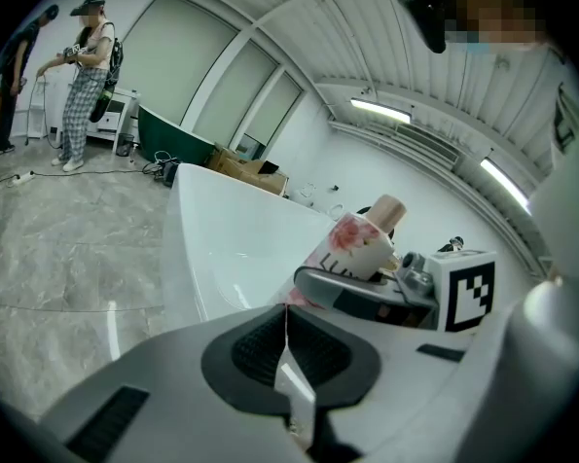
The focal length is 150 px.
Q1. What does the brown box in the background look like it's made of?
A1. Cardboard

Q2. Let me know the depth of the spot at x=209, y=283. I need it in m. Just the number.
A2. 0.20

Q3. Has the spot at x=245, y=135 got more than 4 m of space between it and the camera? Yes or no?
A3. no

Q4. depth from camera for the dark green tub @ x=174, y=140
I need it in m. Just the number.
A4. 1.49

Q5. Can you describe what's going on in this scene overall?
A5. A gripper is in the foreground of a bright indoor room, next to a large white tub and an object with a pink floral pattern. Another gripper-like device with a black-and-white square marker is visible on the right. People stand on the grey floor at the far left, near some white furniture and a dark green tub.

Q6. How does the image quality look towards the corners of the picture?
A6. The corners are darkened and the view is strongly curved, as if shot through a wide-angle lens.

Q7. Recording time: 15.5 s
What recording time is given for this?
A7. The recording time given is 15.5 s.

